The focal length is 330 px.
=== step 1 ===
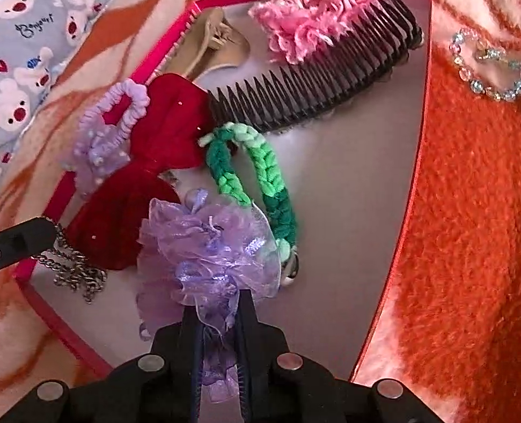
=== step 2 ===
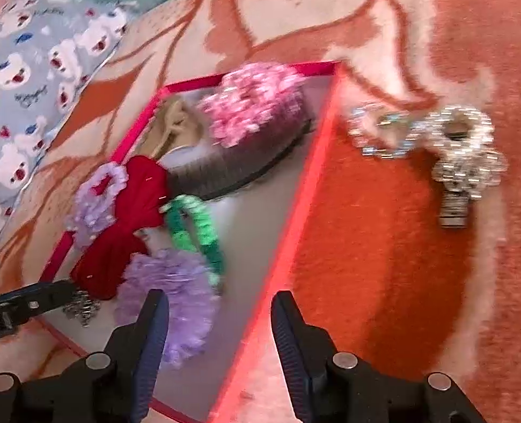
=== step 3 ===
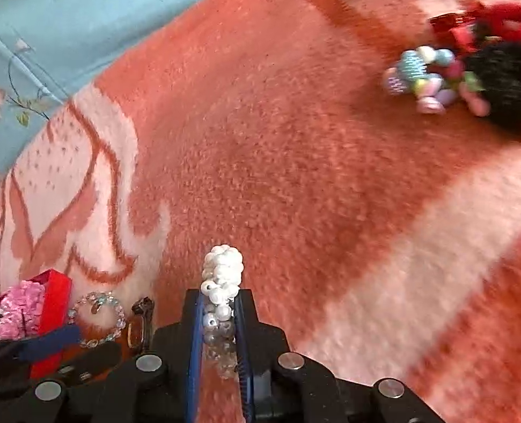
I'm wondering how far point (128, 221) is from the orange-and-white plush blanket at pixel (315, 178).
8.0 inches.
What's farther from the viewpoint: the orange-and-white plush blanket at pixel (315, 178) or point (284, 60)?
Point (284, 60).
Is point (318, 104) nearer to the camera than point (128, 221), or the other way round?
Point (318, 104).
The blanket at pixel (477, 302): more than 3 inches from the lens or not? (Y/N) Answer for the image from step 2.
Y.
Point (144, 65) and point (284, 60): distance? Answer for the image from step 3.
7.1 inches.
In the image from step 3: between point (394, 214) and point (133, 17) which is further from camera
Point (133, 17).
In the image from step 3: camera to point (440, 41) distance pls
5.9 inches.
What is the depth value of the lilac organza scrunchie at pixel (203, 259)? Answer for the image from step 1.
4.4 inches.
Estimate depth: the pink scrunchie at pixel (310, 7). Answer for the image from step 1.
7.2 inches.
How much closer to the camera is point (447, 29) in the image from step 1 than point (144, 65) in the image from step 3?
6.0 inches.
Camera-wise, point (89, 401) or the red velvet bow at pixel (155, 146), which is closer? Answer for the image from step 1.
Point (89, 401).
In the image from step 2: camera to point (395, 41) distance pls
11.5 inches.
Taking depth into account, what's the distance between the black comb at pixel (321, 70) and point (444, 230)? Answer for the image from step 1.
4.2 inches.
